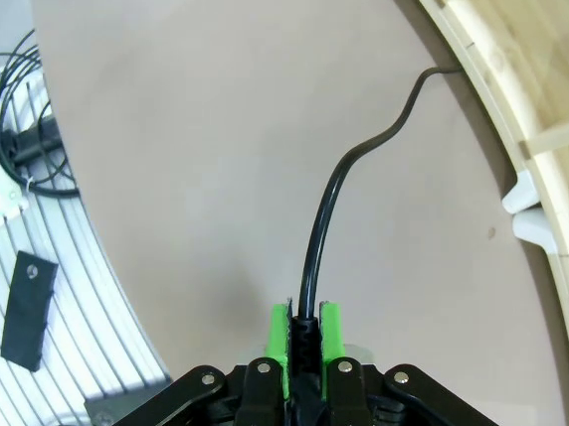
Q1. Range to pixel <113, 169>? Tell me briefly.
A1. It's roughly 287mm from the lens.

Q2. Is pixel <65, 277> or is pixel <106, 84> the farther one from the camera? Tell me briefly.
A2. Pixel <65, 277> is farther.

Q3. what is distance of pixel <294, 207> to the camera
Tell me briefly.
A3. Maybe 315mm.

